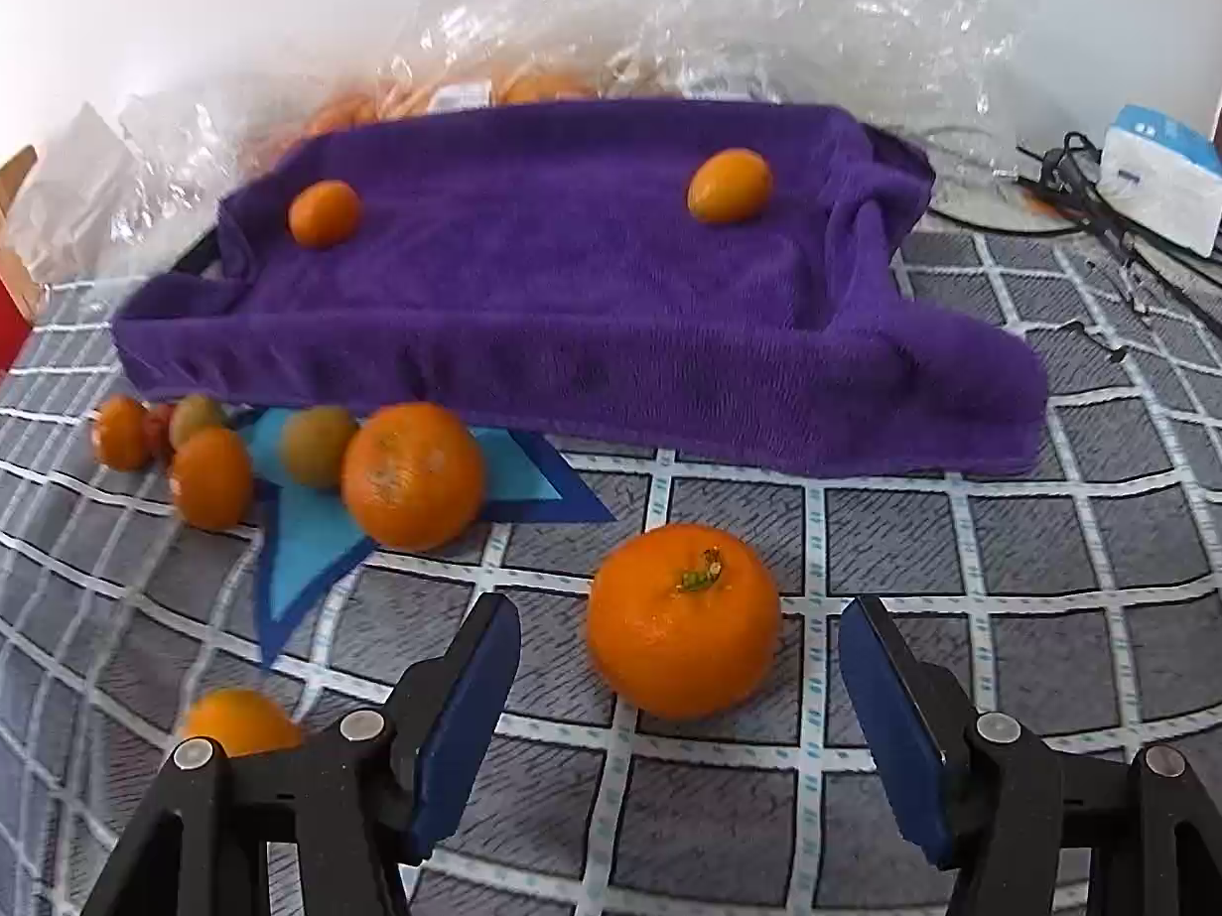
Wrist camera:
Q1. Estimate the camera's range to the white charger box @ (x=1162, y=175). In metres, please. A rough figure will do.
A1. 0.25 metres.

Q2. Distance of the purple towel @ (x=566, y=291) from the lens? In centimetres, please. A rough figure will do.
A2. 22 centimetres.

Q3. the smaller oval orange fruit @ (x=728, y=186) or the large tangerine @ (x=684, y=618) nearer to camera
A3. The large tangerine.

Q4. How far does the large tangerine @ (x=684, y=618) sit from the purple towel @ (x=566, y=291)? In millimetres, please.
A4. 152 millimetres.

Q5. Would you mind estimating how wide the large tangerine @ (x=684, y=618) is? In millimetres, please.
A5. 39 millimetres.

